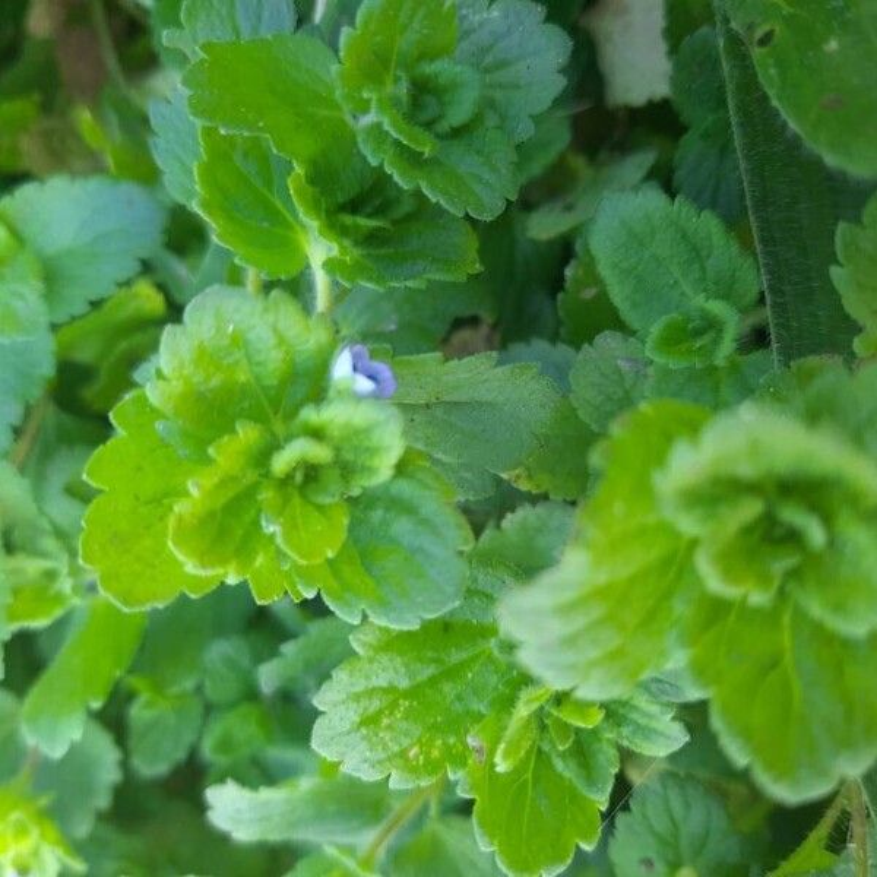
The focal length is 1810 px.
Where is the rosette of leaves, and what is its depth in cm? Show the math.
Pixel: (266, 475)
Edges: (117, 408), (462, 566)
Size in pixels = sqrt((462 - 117)**2 + (566 - 408)**2) = 379 px
Actual size ~ 3.5 cm
Depth = focal length * actual size / size in pixels = 1810 * 3.5 / 379 = 16.7 cm
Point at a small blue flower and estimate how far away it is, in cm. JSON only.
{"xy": [364, 373], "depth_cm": 17.5}
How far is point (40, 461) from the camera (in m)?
0.220
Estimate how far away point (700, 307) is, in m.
0.180
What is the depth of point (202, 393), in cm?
16.9
